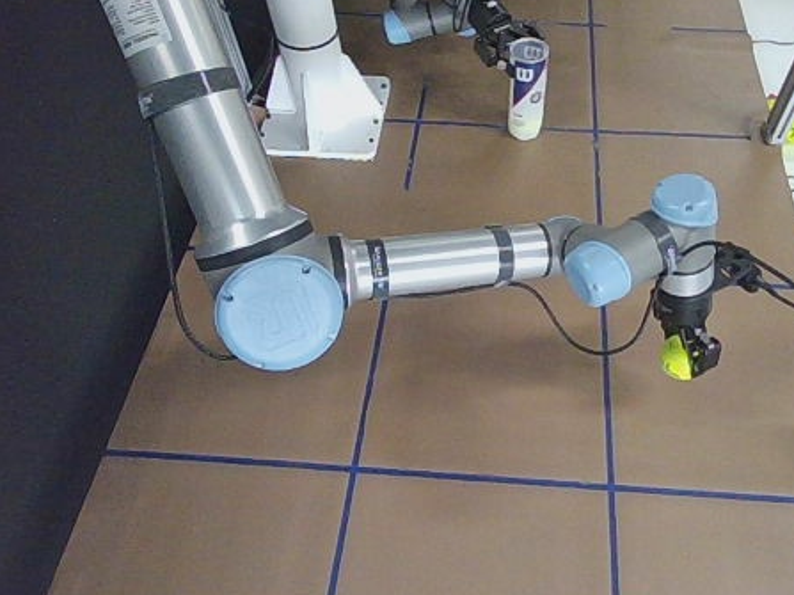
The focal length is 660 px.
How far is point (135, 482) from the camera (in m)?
1.011
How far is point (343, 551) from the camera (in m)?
0.956
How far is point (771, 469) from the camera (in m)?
1.028
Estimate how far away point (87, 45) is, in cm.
103.2
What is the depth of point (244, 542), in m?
0.961
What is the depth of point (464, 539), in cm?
96.3
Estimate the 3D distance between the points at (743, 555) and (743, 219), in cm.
65.9
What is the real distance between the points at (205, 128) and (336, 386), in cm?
60.2
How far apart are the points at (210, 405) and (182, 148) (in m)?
0.618
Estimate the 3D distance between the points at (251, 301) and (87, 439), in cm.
77.1
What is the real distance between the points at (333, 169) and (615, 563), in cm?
93.9
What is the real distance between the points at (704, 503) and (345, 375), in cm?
60.8
